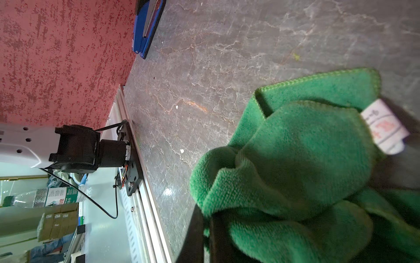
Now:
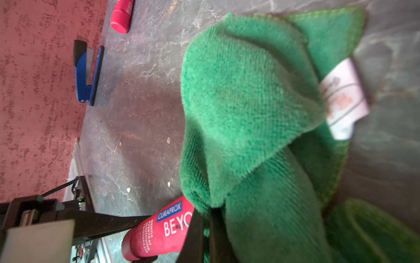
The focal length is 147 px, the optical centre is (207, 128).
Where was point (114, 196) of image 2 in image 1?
[164, 151]
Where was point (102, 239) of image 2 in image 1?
[145, 180]
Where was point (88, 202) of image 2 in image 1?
[132, 146]
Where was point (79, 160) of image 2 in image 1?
[122, 106]
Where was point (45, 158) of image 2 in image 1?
[93, 95]
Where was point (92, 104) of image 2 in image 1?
[144, 57]
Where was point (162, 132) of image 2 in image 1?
[234, 112]
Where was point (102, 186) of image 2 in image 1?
[149, 137]
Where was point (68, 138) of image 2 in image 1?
[113, 82]
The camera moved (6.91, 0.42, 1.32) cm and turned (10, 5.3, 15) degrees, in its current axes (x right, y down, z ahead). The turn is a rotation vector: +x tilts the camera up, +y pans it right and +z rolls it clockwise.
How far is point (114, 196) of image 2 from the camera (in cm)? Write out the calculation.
Same point in image 1: (164, 151)
Lens distortion: small, but non-square pixels can throw off triangulation
Estimated depth ≈ 25.2 cm
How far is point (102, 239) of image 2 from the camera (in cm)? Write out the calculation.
Same point in image 1: (145, 180)
Lens distortion: small, but non-square pixels can throw off triangulation
Estimated depth ≈ 27.1 cm
